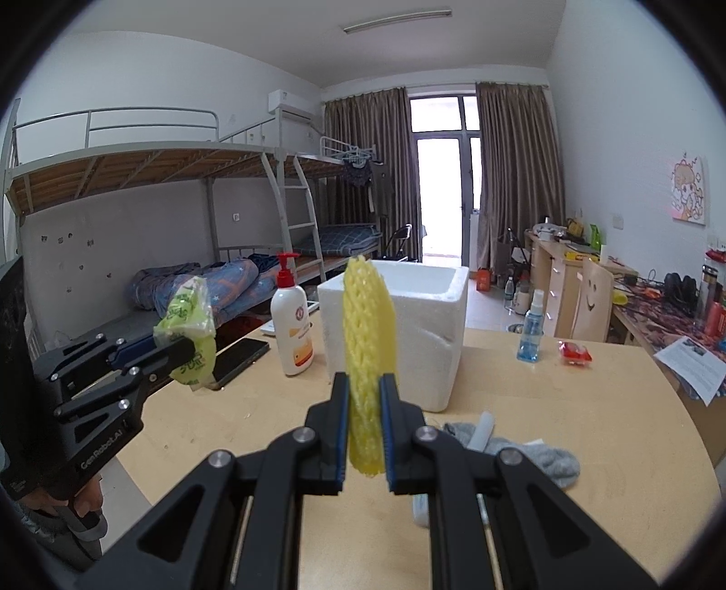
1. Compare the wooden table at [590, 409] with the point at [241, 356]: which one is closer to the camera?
wooden table
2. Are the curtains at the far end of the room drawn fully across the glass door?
No, they are open and the glass door shows between them.
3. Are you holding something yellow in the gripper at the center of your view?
Yes, a yellow, net-textured object is held between the jaws.
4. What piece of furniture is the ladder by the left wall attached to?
The bunk bed.
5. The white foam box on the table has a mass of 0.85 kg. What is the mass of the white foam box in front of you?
The white foam box has a mass of 0.85 kg.
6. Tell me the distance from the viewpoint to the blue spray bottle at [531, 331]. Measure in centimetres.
41.9
